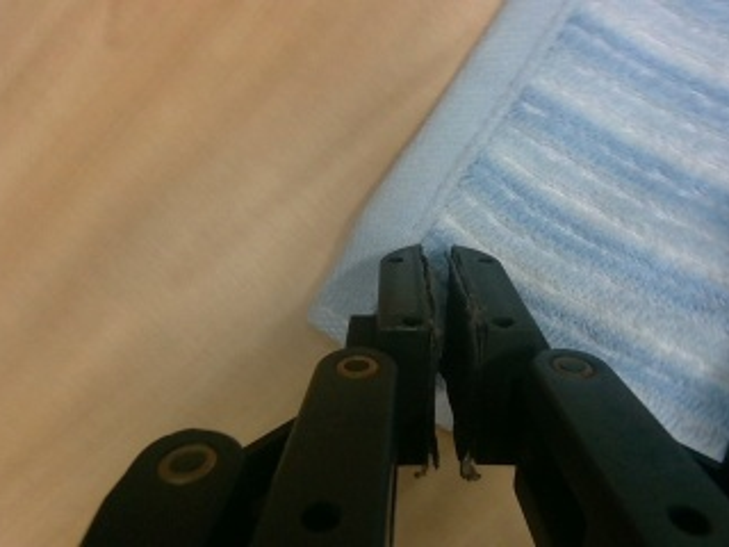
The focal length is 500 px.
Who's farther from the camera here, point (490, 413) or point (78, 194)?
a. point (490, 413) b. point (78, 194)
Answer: b
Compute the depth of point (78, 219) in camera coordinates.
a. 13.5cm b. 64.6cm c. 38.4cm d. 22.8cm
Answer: a
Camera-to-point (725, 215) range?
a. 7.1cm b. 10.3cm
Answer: b
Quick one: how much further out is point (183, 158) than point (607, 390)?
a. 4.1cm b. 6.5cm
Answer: b
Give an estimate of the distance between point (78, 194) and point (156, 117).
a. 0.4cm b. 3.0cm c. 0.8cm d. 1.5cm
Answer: b
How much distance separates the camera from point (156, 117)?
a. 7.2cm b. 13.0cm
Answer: b
